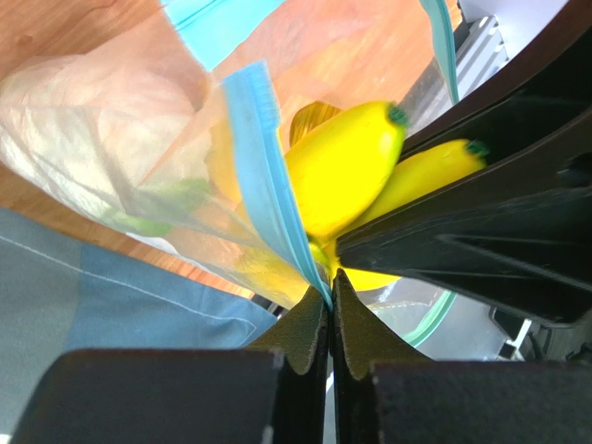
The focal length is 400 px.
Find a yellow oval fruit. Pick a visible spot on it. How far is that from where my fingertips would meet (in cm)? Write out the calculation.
Where the fingertips would meet: at (331, 277), depth ≈ 14.9 cm
Yellow oval fruit: at (436, 167), depth ≈ 12.1 cm
Ahead = object depth − fingertip depth = 12.1 − 14.9 = -2.8 cm
Right of the fingertips ≈ 3.2 cm
Down from the fingertips ≈ -3.7 cm
Straight-line distance = √(ahead² + right² + down²) = √((-2.8)² + 3.2² + (-3.7)²) = 5.6 cm
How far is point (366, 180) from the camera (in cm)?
12.2
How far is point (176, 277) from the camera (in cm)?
28.5
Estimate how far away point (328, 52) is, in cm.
40.3
